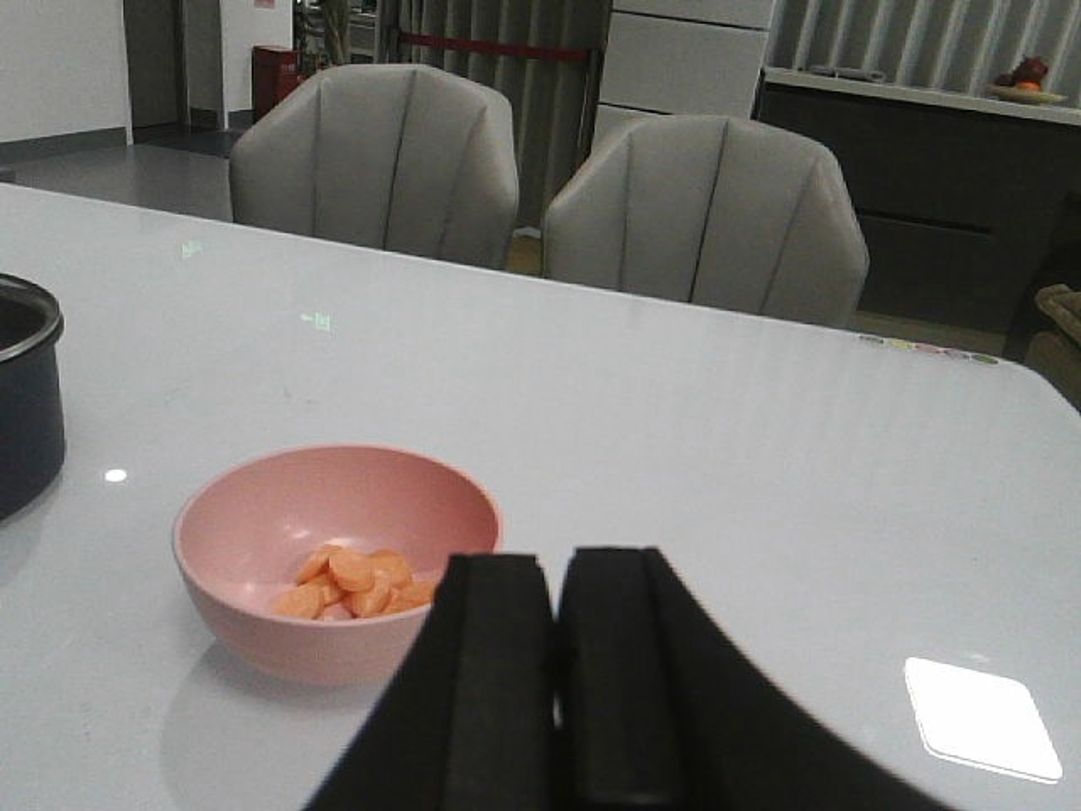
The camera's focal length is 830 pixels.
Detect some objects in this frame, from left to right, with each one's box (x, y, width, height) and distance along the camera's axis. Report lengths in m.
1. pink bowl: [174, 444, 328, 240], 0.379 m
2. gray chair: [230, 64, 289, 205], 1.401 m
3. orange carrot piece: [272, 583, 52, 35], 0.375 m
4. orange carrot piece: [296, 544, 44, 41], 0.387 m
5. orange carrot piece: [307, 573, 38, 34], 0.381 m
6. orange carrot piece: [328, 547, 47, 44], 0.381 m
7. orange carrot piece: [343, 578, 49, 40], 0.378 m
8. orange carrot piece: [370, 549, 42, 39], 0.396 m
9. gray chair: [542, 115, 326, 211], 1.300 m
10. gray chair: [1025, 284, 56, 127], 1.458 m

